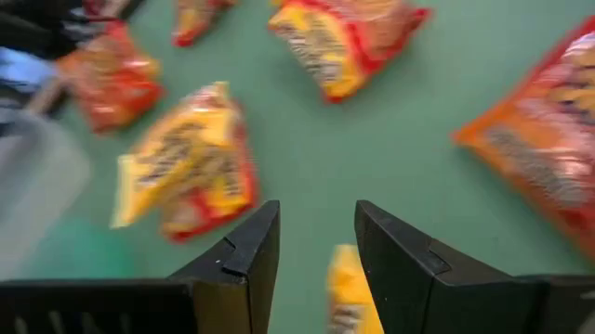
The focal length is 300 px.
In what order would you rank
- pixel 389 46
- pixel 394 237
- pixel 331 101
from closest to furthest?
pixel 394 237
pixel 389 46
pixel 331 101

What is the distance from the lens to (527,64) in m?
0.235

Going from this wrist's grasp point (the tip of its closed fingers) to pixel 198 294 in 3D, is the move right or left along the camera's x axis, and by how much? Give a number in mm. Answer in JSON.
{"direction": "left", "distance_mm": 22}

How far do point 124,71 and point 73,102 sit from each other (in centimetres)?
27.5

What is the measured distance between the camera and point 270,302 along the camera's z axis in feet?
0.280

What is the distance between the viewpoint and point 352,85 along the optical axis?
0.921 ft

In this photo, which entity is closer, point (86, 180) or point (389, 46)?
point (389, 46)

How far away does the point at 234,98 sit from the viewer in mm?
386

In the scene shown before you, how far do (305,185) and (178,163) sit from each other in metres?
0.121

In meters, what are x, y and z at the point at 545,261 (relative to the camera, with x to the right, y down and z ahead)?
(0.156, 0.059, 0.189)

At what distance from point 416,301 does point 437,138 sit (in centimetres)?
20.9

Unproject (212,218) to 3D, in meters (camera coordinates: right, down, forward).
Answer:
(-0.083, 0.049, 0.292)

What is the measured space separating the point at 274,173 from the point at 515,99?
0.211 m

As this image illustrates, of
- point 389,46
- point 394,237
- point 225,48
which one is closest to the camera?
point 394,237

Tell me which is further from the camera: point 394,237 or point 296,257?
point 296,257

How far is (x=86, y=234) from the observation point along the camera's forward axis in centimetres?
33.8

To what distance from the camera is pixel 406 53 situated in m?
0.291

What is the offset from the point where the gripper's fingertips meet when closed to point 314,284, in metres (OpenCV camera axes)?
(0.003, 0.079, 0.145)

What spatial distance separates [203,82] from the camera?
43.2 cm

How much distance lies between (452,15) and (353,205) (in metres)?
0.201

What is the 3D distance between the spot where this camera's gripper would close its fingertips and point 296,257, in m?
0.173

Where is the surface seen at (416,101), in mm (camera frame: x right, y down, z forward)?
(105, -59, 268)

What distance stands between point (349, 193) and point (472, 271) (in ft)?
0.683

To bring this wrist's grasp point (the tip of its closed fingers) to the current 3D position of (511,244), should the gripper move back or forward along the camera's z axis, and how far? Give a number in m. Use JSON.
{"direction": "forward", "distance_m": 0.091}

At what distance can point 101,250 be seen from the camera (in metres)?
0.336

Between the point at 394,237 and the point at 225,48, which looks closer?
the point at 394,237

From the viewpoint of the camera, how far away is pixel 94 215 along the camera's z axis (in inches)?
17.37
